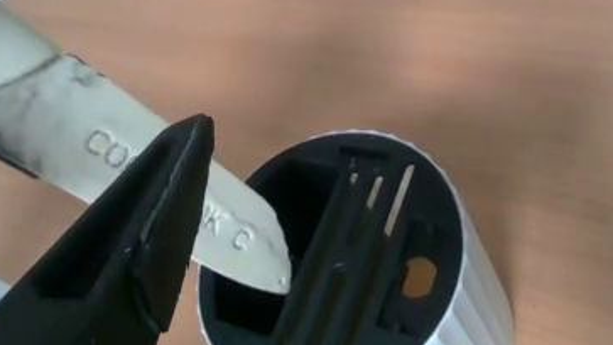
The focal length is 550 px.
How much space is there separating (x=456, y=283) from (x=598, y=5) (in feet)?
1.333

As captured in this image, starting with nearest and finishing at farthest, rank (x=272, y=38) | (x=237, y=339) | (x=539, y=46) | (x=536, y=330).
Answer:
(x=237, y=339)
(x=536, y=330)
(x=539, y=46)
(x=272, y=38)

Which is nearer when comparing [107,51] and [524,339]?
[524,339]

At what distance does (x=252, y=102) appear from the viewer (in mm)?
646

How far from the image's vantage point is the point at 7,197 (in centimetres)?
73.5

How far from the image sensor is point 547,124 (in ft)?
1.558

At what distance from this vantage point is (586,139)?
0.451 m

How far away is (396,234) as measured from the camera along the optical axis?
28.2 centimetres

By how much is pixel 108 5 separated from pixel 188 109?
12.56 inches

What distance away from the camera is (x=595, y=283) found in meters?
0.389

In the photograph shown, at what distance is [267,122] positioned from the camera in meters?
0.618

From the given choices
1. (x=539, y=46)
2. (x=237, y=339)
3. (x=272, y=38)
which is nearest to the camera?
(x=237, y=339)

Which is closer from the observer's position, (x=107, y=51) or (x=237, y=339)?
(x=237, y=339)

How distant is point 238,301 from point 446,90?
1.068 ft

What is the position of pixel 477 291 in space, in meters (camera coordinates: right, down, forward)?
(0.091, 0.064, 0.286)

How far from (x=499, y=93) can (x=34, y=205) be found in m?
0.552

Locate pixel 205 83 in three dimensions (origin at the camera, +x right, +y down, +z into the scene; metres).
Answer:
(-0.123, -0.110, 0.701)

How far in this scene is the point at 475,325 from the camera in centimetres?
29.6

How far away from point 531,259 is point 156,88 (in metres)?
0.515

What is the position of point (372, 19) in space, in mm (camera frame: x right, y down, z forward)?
(78, -181, 643)

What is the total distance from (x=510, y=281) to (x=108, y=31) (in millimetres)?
693

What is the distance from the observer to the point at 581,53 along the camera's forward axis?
499mm
